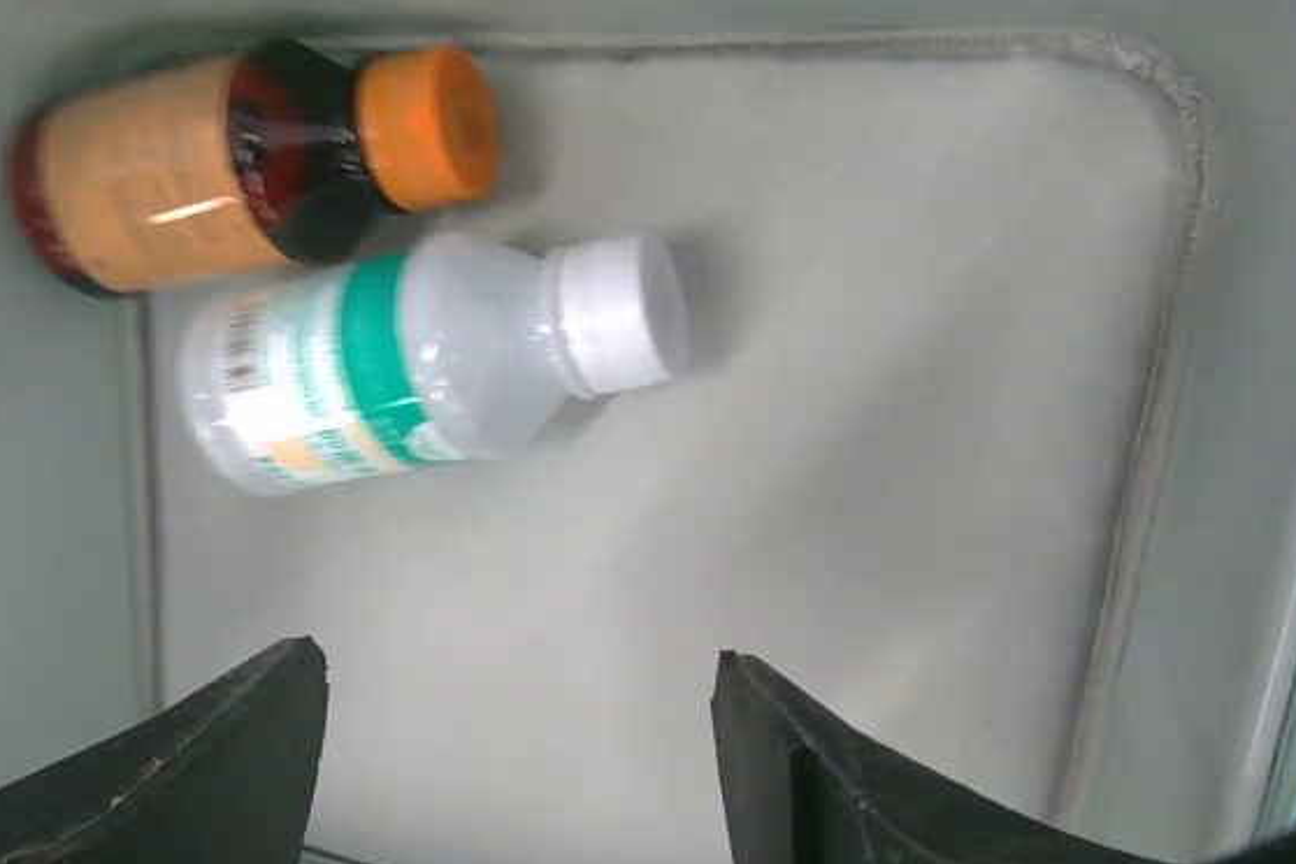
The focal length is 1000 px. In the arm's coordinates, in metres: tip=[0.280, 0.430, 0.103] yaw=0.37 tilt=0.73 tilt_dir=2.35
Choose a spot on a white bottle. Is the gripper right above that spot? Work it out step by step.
White bottle: at (396, 365)
Where the gripper would land: (655, 552)
Gap right in the image ≈ -0.040 m
Gap up in the image ≈ 0.042 m
Image right, in the arm's axes = (cos(yaw), sin(yaw)) = (cos(0.37), sin(0.37)) = (0.932, 0.362)
Image up, in the arm's axes = (-sin(yaw), cos(yaw)) = (-0.362, 0.932)
Move = gap right * image right + gap up * image up = -0.040 * (0.932, 0.362) + 0.042 * (-0.362, 0.932) = (-0.052, 0.025) m
Target = tip + move = (0.280, 0.430) + (-0.052, 0.025) = (0.228, 0.455) m
Distance to move = sqrt((-0.052)^2 + 0.025^2) = 0.058 m
Lined up (within 0.02 m)? 0.058 >= 0.02, so no
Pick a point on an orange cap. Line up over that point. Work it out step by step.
Orange cap: at (423, 105)
Where the gripper would land: (655, 552)
Gap right in the image ≈ -0.036 m
Gap up in the image ≈ 0.090 m
Image right, in the arm's axes = (cos(yaw), sin(yaw)) = (cos(0.37), sin(0.37)) = (0.932, 0.362)
Image up, in the arm's axes = (-sin(yaw), cos(yaw)) = (-0.362, 0.932)
Move = gap right * image right + gap up * image up = -0.036 * (0.932, 0.362) + 0.090 * (-0.362, 0.932) = (-0.066, 0.071) m
Target = tip + move = (0.280, 0.430) + (-0.066, 0.071) = (0.214, 0.501) m
Distance to move = sqrt((-0.066)^2 + 0.071^2) = 0.097 m
Lined up before the move (within 0.02 m)? 0.097 >= 0.02, so no
